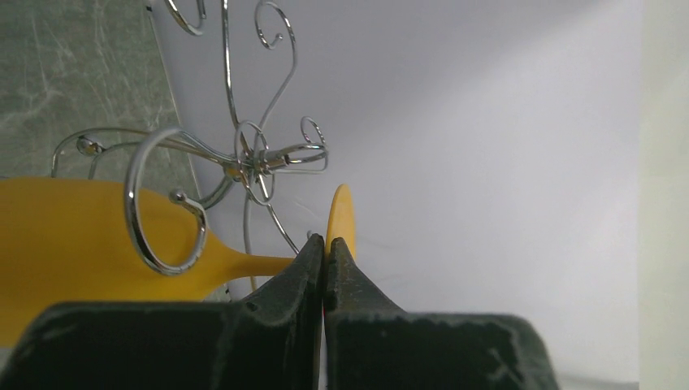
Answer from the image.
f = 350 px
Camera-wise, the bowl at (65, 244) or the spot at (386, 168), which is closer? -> The nearer one is the bowl at (65, 244).
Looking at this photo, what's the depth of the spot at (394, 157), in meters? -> It's roughly 0.706 m from the lens.
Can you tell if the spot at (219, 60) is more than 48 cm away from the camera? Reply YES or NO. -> YES
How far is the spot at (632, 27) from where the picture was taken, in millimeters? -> Its depth is about 606 mm.
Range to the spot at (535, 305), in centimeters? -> About 74.9 cm.
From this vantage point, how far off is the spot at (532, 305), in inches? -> Close to 29.5 in.
